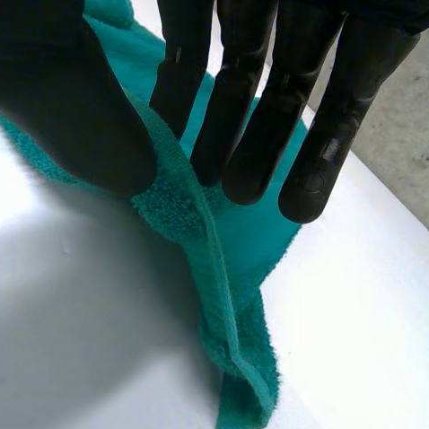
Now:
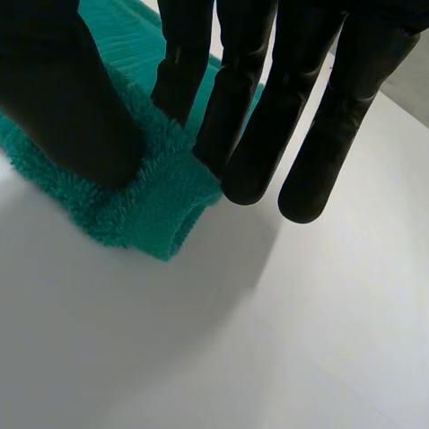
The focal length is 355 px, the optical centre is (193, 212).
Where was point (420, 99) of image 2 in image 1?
out of view
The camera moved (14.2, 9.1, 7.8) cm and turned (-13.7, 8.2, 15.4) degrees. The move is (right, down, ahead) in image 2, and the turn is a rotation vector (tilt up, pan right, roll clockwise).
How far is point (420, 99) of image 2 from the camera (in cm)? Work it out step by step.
Same point in image 1: out of view, so can't triangulate
Estimated depth ≈ 54.0 cm
